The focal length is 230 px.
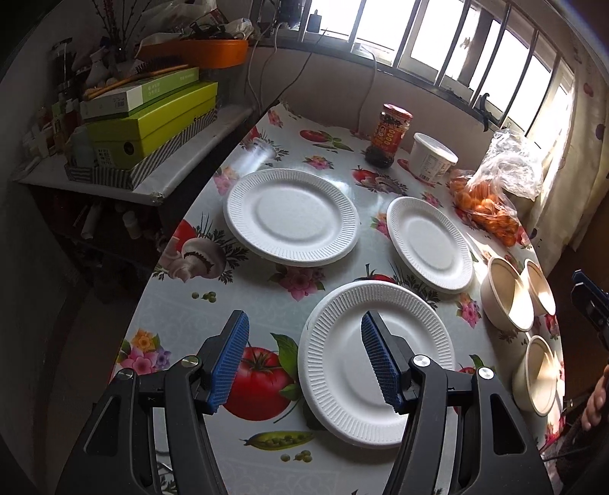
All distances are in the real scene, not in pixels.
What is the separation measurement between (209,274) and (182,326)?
0.064 metres

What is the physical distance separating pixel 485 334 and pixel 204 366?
354 millimetres

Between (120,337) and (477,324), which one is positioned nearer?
(477,324)

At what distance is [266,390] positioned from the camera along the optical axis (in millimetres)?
174

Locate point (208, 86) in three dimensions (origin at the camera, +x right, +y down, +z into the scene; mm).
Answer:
(-207, -373, 385)

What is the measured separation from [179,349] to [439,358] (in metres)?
0.265

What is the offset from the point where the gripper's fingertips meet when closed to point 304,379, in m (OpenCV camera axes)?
(0.001, 0.068, 0.044)

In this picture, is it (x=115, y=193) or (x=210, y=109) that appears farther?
(x=210, y=109)

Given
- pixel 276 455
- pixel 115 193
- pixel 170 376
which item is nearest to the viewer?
pixel 170 376

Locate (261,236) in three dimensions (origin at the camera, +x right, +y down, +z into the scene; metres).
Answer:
(-0.047, -0.022, 0.262)

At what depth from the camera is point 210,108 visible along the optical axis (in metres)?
0.439

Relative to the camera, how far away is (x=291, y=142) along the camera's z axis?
1.474 ft

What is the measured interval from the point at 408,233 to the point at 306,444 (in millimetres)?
302

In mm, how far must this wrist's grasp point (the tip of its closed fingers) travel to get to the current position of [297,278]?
120

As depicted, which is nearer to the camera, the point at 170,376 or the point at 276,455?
the point at 170,376

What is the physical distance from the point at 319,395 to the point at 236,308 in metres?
0.111

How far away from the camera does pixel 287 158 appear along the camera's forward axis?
15.83 inches

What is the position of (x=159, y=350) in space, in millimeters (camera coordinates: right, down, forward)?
(-131, 86, 171)

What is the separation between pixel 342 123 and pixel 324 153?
10.34 inches

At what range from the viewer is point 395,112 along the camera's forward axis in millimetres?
364

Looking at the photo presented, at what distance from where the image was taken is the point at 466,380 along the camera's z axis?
0.204ft

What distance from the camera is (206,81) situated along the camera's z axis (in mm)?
403

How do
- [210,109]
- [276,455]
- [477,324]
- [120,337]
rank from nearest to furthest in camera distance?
[276,455] → [477,324] → [210,109] → [120,337]

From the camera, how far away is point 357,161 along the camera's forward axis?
0.454 metres

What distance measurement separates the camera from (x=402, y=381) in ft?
0.222

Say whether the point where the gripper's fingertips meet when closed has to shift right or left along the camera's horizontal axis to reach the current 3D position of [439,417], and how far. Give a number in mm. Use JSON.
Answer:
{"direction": "right", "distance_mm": 40}

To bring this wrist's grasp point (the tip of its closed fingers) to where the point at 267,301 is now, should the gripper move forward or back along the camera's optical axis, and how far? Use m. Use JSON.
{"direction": "forward", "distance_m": 0.097}
